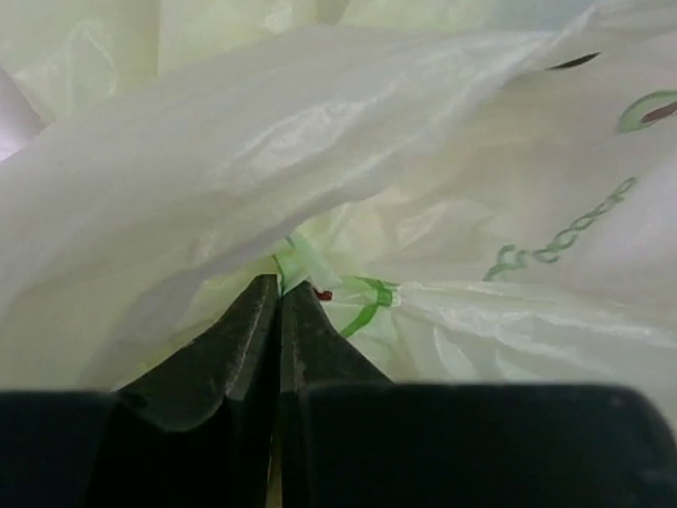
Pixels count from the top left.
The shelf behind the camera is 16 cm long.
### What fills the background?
Crumpled, pale whitish-green plastic with some green markings fills the background.

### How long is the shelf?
16 cm

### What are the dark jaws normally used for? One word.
Gripping

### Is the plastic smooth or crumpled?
Crumpled and creased

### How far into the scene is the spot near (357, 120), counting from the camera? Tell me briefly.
Its depth is about 6 inches.

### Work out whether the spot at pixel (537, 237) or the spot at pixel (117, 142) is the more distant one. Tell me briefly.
Looks like the spot at pixel (537, 237).

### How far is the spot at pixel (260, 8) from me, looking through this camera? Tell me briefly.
The depth is 7 inches.

